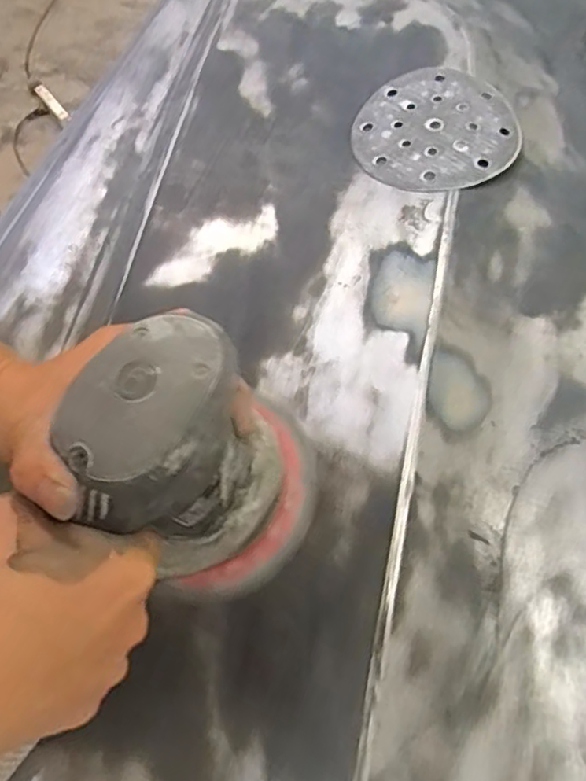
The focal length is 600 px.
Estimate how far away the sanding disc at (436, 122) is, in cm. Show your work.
Edge pixels: (350, 129), (521, 129)
Physical span ≈ 15.2 cm
Apparent span = 521 − 350 = 171 px
Distance = focal length × physical span ÷ apparent span = 600 × 15.2 ÷ 171 = 53.3 cm
